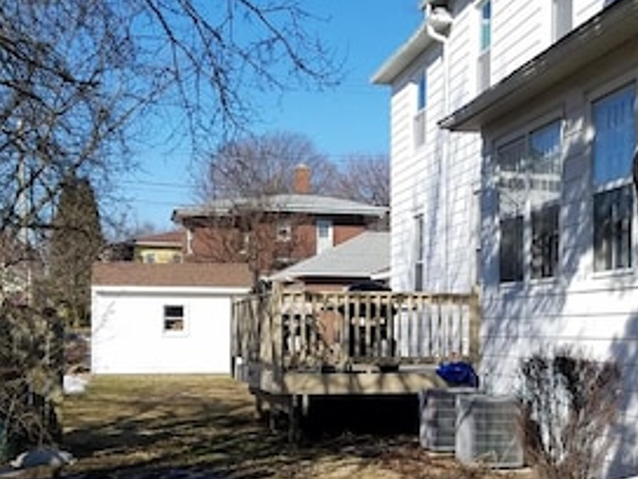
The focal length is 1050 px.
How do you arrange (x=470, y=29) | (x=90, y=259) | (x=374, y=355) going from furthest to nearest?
1. (x=470, y=29)
2. (x=374, y=355)
3. (x=90, y=259)

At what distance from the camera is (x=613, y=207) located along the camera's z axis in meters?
9.31

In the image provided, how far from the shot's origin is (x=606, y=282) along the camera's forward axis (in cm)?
918

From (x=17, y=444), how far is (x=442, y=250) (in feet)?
25.9

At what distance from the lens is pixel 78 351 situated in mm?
34990

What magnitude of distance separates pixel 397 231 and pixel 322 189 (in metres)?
38.3

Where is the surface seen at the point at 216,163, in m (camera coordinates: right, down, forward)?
(-1.05, -0.79, 11.28)

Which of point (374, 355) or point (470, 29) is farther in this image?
point (470, 29)

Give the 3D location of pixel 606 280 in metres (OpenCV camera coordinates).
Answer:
(2.57, 0.36, 9.19)

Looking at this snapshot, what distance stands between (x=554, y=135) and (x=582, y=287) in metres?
1.84

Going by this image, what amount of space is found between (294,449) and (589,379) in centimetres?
531

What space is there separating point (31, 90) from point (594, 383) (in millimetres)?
4929

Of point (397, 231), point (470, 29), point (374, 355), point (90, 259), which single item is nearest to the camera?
point (90, 259)

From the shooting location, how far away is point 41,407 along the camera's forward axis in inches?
445

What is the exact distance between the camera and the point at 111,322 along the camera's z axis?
32489mm

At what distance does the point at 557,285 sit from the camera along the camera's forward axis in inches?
409

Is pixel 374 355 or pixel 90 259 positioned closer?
pixel 90 259

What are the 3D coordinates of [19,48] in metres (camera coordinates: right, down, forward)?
(-2.09, -1.34, 7.81)

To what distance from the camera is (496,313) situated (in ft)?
39.9

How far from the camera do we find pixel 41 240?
30.6 ft

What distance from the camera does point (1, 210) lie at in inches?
337

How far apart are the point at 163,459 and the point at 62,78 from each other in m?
6.04
